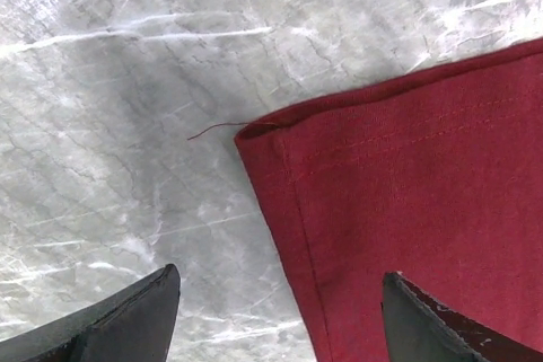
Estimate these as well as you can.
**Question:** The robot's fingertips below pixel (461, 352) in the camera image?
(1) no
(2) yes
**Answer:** 1

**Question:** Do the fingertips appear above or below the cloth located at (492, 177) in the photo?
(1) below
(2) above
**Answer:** 1

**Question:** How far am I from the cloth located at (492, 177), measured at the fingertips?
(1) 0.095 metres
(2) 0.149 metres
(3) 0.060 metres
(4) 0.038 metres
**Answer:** 1

